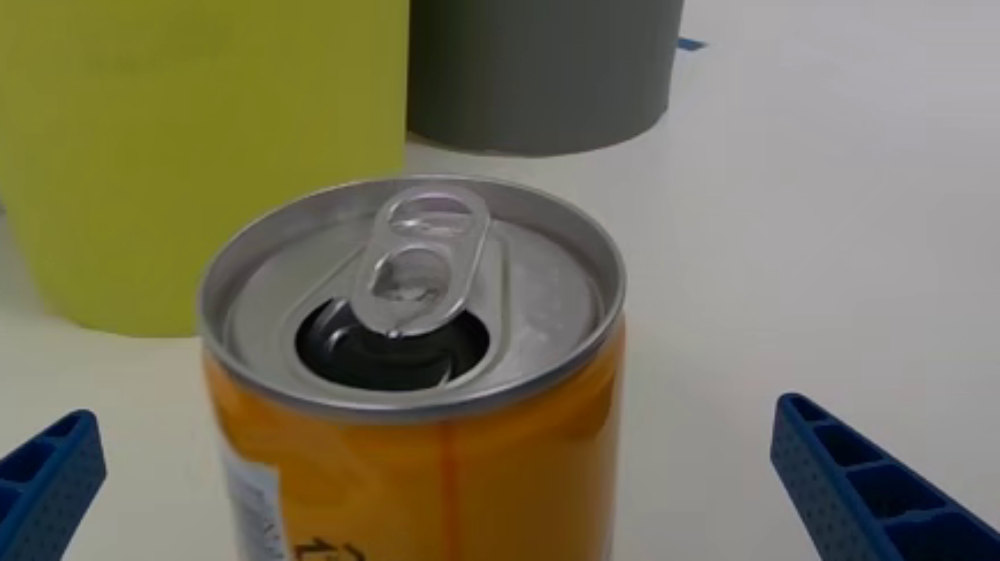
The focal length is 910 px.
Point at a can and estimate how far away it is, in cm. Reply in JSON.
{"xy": [419, 440], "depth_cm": 9.0}
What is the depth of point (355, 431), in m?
0.090
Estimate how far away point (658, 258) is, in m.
0.362
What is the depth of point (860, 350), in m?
0.303
